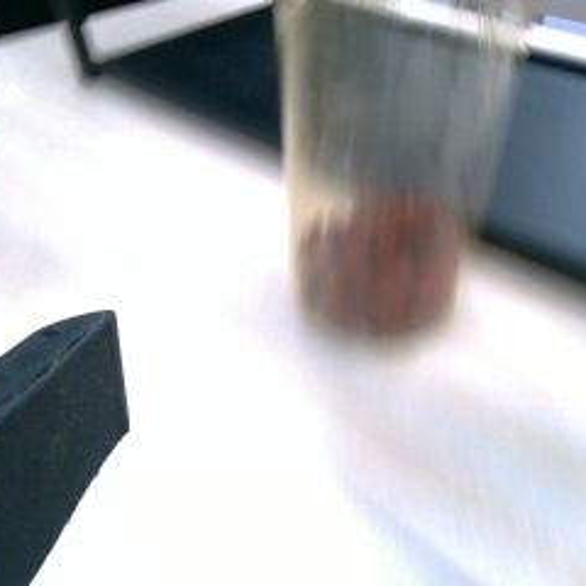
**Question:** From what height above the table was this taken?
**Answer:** It's 5.4 inches up.

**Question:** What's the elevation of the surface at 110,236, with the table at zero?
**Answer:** It's 0.0 inches up.

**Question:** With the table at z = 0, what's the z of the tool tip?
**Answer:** I'd estimate 2.2 inches.

